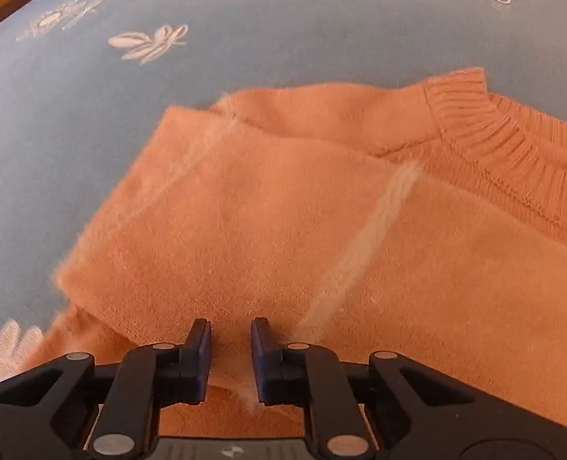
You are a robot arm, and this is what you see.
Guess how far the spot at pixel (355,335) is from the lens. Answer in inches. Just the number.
5.6
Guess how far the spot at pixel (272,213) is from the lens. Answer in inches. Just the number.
7.2
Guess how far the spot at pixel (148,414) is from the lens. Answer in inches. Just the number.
2.5
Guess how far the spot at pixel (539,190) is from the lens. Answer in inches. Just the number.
7.1
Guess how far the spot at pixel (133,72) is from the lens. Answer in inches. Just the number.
13.8
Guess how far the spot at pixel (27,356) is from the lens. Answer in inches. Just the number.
7.0
